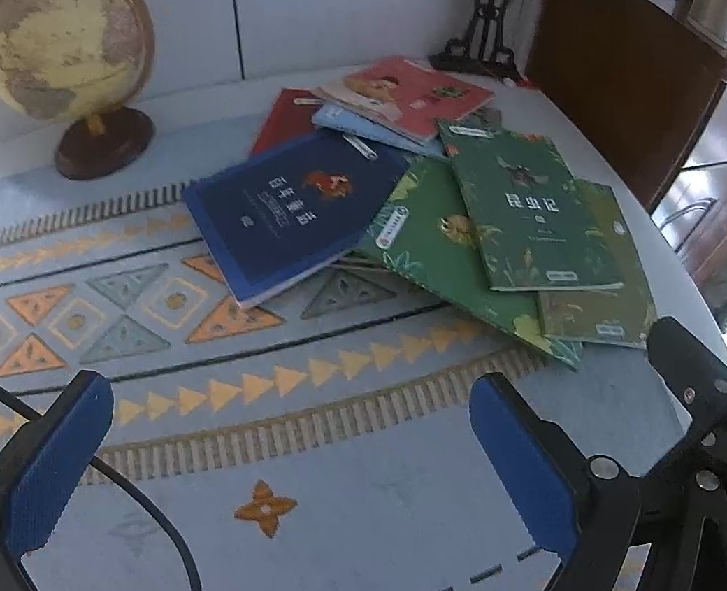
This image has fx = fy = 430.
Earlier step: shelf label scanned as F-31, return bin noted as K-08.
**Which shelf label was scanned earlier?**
F-31

**What distance is the green insect book at (530, 210) from the camera at?**
roughly 0.414 metres

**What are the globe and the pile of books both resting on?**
A table with a patterned cloth

**Tell me the distance between the camera and the dark blue book at (293, 210).**
roughly 0.401 metres

**Find the distance between the point at (105, 233) and the camera.**
roughly 0.381 metres

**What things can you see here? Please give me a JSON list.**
["globe", "books", "patterned tablecloth", "table", "dark ornate stand", "black cable", "gripper fingers"]

**How far is the globe at (68, 43) from me, looking through this camera?**
roughly 0.264 metres

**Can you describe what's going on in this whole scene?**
A pile of colorful, thin books lies spread out on a table covered with a patterned cloth. A globe on a dark base stands at the back left, and a dark ornate stand is at the back. The blue-padded fingers of a gripper reach in from the lower edges of the view.

